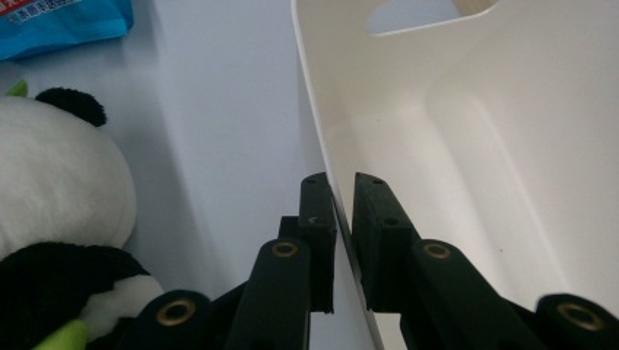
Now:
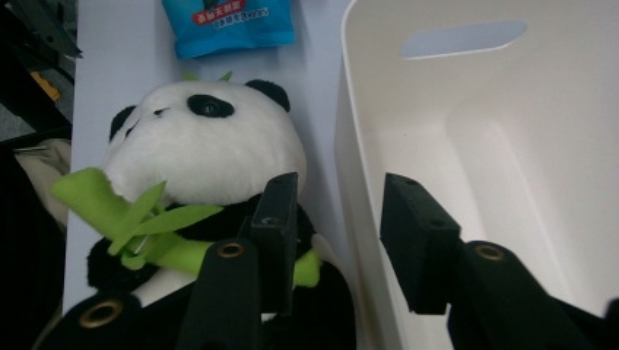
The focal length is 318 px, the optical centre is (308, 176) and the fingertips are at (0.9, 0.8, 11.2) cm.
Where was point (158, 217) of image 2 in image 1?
out of view
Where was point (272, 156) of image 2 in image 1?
[41, 196]
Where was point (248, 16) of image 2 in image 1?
[57, 4]
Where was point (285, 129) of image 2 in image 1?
[77, 152]
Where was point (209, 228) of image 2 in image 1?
out of view
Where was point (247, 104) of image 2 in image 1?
[8, 127]
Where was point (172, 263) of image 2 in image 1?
out of view
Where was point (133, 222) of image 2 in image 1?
out of view
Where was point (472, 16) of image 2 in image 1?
out of view
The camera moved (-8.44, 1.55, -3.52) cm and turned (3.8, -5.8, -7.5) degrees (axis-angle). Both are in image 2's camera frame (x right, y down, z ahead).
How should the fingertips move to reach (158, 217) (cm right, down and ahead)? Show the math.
Same point in image 1: out of view, so can't triangulate
Depth: about 13.4 cm
Right of the camera = (x - centre x) * depth / focal length = (158 - 308) * 13.4 / 318 = -6.3 cm
Down from the camera = (y - centre y) * depth / focal length = (217 - 176) * 13.4 / 318 = 1.7 cm
Offset = (right, down, depth) - fingertips = (-6.3, 1.7, 13.4) - (0.9, 0.8, 11.2) = (-7.2, 0.9, 2.2) cm
Is that point where the fingertips would close? no
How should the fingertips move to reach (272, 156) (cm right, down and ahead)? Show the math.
Same point in image 1: (41, 196)
Lens distortion: small
With the camera's turn undone = (41, 196) rotated by (-3.8, 5.8, 7.5) degrees = (89, 184)
Shift in x = 89 - 272 = -183 px
Pixels from centre = 89 - 308 = -219 px
Depth = (focal length * move right - pixels from centre * move ahead) / shift = (318 * (-8.44) - (-219) * (-3.52)) / (-183) = (-2683.92 - 770.88) / (-183) = -3454.8 / (-183) = 18.9 cm
Right of the camera = (x - centre x) * depth / focal length = (272 - 308) * 18.9 / 318 = -2.1 cm
Down from the camera = (y - centre y) * depth / focal length = (156 - 176) * 18.9 / 318 = -1.2 cm
Offset = (right, down, depth) - fingertips = (-2.1, -1.2, 18.9) - (0.9, 0.8, 11.2) = (-3.0, -2.0, 7.7) cm
Is that point where the fingertips would close? no
